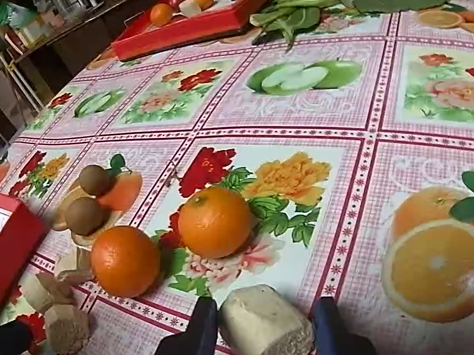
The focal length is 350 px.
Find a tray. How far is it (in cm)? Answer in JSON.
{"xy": [225, 17], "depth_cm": 30.8}
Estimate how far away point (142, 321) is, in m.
0.153
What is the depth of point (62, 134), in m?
0.329
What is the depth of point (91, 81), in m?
0.399
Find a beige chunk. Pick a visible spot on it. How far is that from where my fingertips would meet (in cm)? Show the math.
Where the fingertips would meet: pixel (266, 317), depth ≈ 12.9 cm
Beige chunk: pixel (268, 333), depth ≈ 10.6 cm
Forward = object depth - fingertip depth = 10.6 - 12.9 = -2.3 cm
Right of the fingertips ≈ 0.1 cm
Down from the fingertips ≈ -0.1 cm
Distance = √(forward² + right² + down²) = √((-2.3)² + 0.1² + (-0.1)²) = 2.3 cm
